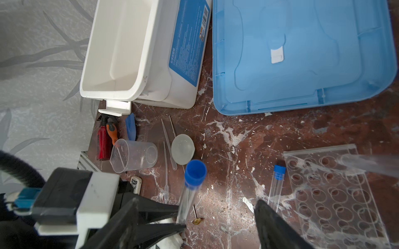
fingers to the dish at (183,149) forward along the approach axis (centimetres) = 21
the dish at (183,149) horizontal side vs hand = left
